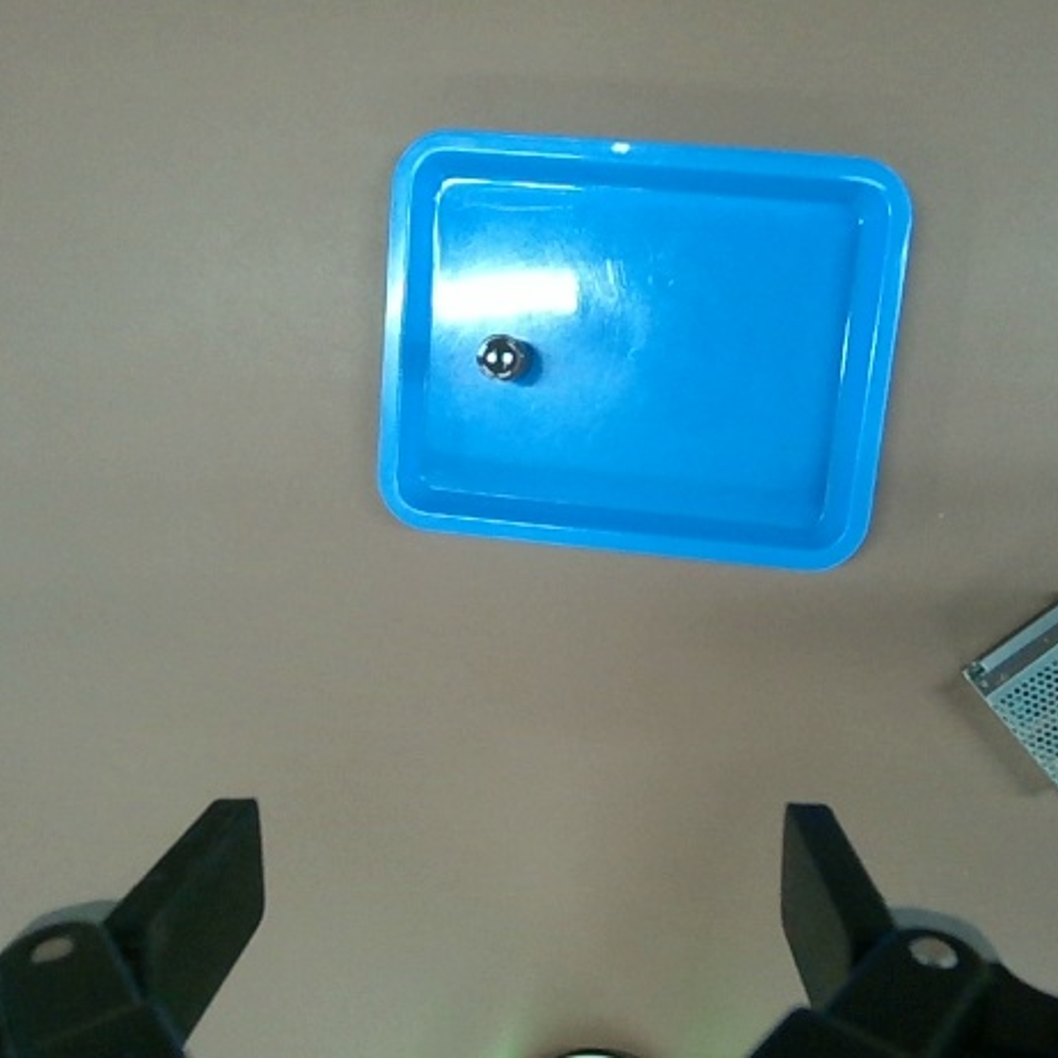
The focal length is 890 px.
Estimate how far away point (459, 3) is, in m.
0.581
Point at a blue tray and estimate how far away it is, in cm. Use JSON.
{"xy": [640, 516], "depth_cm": 61.9}
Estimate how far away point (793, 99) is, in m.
0.573
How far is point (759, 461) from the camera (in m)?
0.612
